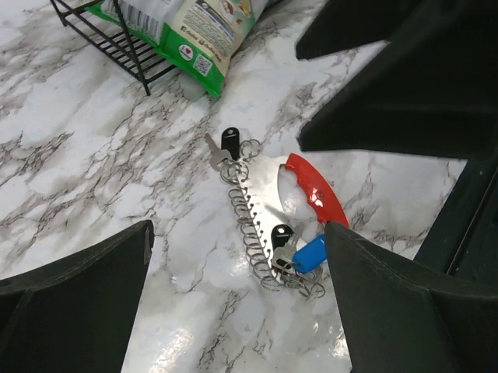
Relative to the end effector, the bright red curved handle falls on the right.
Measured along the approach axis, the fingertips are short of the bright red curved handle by 11.5 centimeters.
